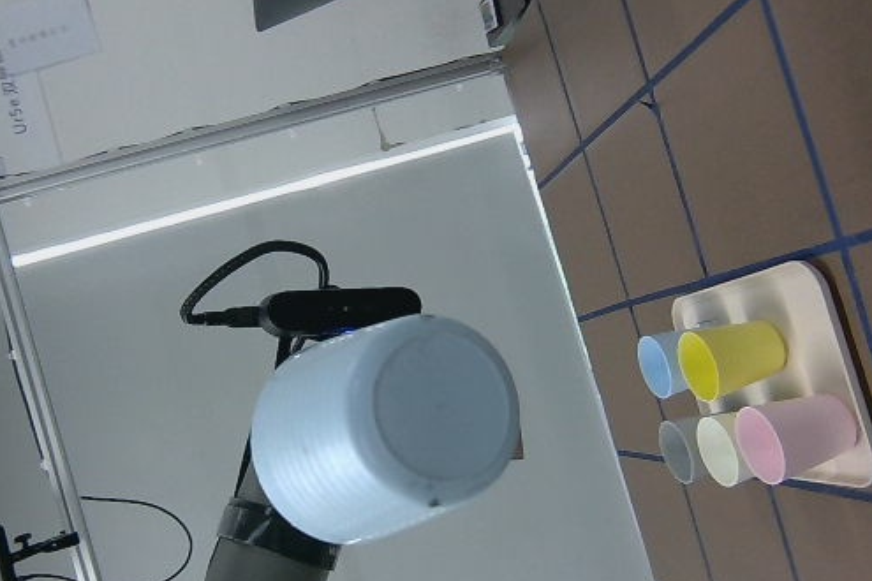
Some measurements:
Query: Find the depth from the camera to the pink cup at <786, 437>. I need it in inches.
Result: About 29.2 inches.
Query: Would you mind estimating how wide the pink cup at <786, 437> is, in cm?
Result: I'd estimate 6.4 centimetres.
